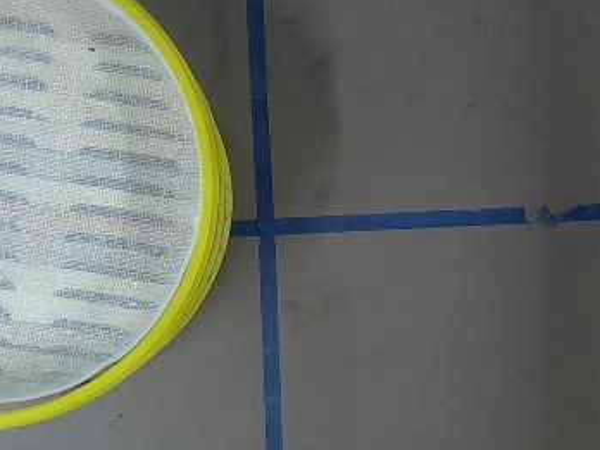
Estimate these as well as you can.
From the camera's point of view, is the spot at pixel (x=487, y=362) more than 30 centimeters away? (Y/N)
Y

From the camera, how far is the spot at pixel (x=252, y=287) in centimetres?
About 47.4 centimeters.

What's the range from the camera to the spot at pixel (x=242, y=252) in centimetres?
47.3 centimeters from the camera.

